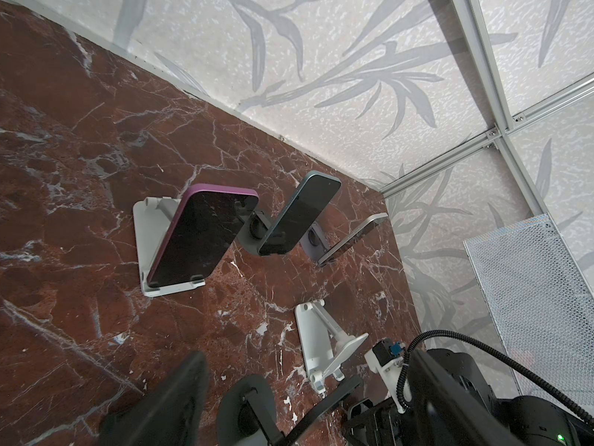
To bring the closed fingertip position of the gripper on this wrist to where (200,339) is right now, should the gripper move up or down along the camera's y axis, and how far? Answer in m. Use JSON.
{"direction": "down", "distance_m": 0.082}

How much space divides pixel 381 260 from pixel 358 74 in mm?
444

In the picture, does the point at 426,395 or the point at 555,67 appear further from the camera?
the point at 555,67

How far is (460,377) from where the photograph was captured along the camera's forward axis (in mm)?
275

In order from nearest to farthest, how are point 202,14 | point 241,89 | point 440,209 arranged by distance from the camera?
point 202,14 → point 241,89 → point 440,209

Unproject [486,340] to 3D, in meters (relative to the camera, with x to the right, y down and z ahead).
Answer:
(0.516, 0.298, 0.653)

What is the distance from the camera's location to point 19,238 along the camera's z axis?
24.1 centimetres

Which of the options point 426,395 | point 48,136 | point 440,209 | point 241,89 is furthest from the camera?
point 440,209

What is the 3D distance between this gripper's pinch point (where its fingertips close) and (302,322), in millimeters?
341

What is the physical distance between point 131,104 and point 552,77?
34.49 inches

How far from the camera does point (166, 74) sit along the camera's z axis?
433 mm

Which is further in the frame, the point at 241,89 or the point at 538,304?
the point at 538,304

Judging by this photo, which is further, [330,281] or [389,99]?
[389,99]

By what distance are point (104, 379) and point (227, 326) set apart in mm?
130

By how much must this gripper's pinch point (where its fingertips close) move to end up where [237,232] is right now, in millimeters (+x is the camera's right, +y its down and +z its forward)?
(-68, -41, 180)

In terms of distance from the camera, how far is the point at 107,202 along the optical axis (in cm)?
29.8

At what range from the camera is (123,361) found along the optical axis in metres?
0.258

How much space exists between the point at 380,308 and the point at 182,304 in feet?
1.542

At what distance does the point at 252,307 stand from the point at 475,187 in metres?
0.728

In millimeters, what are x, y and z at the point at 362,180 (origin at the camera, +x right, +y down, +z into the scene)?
(225, -134, 841)

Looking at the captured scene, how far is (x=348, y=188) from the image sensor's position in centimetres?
71.2

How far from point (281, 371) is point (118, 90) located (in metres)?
0.436

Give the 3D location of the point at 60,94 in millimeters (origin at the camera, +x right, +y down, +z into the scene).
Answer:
(-275, -139, 304)

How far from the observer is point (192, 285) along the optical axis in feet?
1.037

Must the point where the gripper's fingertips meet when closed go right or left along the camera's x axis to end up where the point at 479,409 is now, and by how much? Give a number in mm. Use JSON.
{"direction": "right", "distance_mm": 44}

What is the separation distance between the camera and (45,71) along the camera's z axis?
30.3 centimetres

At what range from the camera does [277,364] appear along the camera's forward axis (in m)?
0.370
